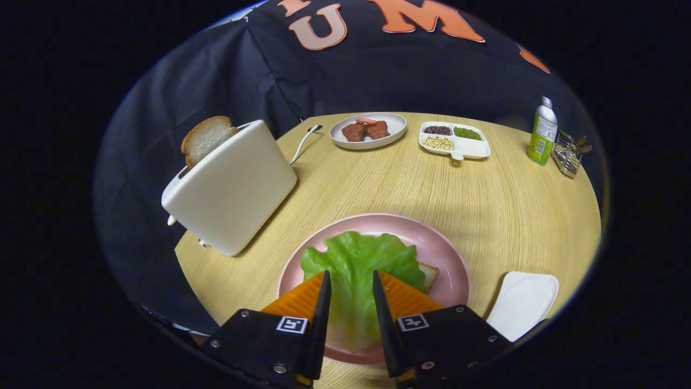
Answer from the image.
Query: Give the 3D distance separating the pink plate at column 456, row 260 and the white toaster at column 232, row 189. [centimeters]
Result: About 29.9 cm.
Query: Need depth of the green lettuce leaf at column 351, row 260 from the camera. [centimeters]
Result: About 16.1 cm.
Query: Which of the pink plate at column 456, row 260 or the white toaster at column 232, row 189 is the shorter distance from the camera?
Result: The pink plate.
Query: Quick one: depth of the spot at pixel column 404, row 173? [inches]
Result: About 11.7 in.
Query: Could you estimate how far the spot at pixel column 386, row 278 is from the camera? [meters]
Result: About 0.123 m.
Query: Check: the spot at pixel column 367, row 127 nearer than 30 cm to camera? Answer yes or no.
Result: No.
